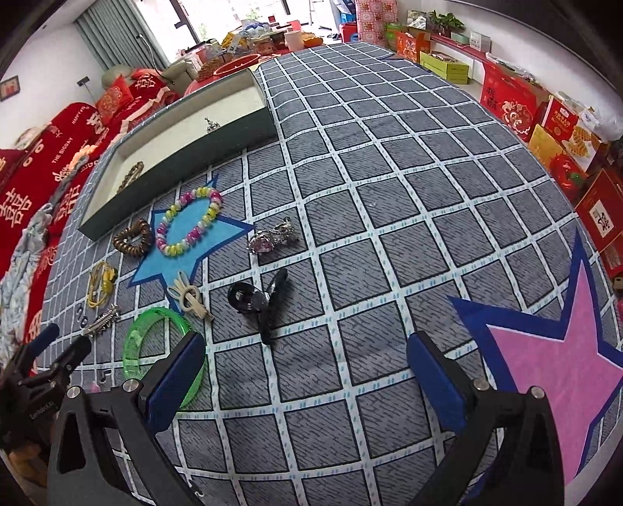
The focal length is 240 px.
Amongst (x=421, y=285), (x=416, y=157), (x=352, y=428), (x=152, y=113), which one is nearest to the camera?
(x=352, y=428)

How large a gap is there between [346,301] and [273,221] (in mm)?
76

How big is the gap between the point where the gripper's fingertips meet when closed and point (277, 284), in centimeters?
3.1

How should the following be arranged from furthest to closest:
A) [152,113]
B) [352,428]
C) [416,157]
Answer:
[152,113], [416,157], [352,428]

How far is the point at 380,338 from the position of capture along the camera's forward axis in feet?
0.383

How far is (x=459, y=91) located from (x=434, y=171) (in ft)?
0.588

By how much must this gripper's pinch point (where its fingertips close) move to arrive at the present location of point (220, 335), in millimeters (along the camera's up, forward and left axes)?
(-7, 9, 54)

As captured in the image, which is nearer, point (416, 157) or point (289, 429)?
point (289, 429)

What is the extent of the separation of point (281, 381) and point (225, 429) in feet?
0.159

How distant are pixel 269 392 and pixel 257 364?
18 millimetres

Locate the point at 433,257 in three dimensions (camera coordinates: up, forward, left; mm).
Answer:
(5, 128, -76)

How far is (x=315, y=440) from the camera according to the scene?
10.0 centimetres

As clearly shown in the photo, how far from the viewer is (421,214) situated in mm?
141

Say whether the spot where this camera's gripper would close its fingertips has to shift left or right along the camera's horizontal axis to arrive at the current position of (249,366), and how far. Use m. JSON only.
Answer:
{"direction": "left", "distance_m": 0.033}

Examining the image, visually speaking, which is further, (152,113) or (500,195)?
(152,113)

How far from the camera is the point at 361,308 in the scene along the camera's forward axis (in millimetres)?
126

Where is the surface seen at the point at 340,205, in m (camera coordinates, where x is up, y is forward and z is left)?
(0.041, 0.160, -0.024)

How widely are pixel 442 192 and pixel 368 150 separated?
0.070 metres

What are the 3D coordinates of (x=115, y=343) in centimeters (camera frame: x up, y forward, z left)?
(-7.0, 15.7, 17.0)

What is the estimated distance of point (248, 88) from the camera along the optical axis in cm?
30.3

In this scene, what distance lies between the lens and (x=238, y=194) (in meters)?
0.188

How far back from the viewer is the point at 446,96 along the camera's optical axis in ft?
0.637

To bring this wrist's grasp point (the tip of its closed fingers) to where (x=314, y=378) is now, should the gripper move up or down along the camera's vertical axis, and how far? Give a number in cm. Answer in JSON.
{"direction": "down", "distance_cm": 2.3}

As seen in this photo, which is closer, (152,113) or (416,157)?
(416,157)

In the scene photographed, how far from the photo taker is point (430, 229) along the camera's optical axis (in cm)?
13.6

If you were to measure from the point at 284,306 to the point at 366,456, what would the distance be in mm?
98

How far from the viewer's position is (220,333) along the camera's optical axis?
13.9cm
